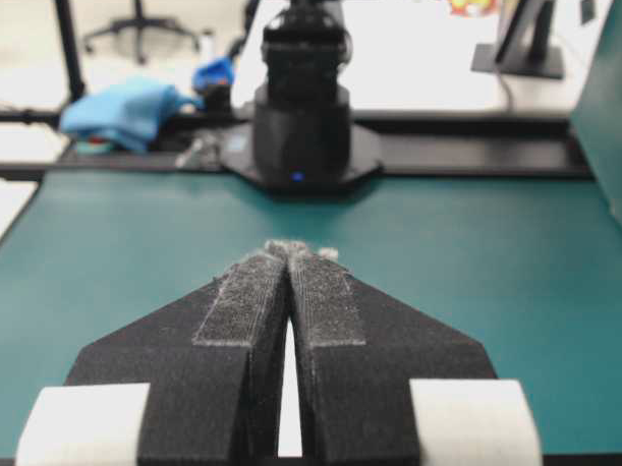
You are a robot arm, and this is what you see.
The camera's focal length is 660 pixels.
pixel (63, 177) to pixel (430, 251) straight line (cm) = 44.7
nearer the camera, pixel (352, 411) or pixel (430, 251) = pixel (352, 411)
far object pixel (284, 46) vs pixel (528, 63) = pixel (528, 63)
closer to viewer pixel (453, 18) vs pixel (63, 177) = pixel (63, 177)
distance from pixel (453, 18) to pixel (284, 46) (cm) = 91.8
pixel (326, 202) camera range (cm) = 77.0
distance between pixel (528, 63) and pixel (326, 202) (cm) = 66.8
